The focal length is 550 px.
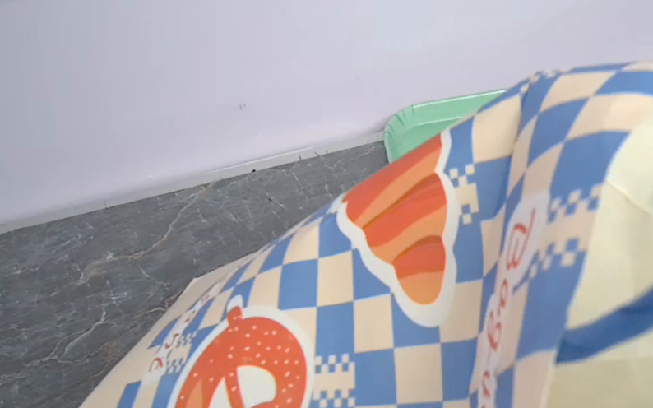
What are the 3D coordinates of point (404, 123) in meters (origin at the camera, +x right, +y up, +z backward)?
(0.081, 0.072, -0.560)

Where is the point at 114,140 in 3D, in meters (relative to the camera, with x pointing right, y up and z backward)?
(-0.180, 0.048, -0.576)

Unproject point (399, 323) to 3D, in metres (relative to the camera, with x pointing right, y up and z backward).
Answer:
(0.018, -0.027, -0.134)

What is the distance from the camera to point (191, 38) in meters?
0.53

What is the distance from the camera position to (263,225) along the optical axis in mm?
523

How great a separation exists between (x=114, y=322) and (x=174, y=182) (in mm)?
149

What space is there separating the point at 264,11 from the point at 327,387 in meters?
0.43

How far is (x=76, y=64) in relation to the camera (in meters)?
0.53

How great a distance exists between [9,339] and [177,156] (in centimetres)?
20.0

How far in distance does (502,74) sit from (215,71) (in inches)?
11.04

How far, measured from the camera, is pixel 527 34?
564 mm

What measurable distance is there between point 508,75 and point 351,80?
0.17 metres

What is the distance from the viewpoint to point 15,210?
23.43 inches

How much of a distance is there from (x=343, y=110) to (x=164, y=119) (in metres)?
0.16

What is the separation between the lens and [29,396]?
0.45 m

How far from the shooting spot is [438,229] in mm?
131

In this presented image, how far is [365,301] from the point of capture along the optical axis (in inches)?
5.65

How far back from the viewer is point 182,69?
54.6 centimetres
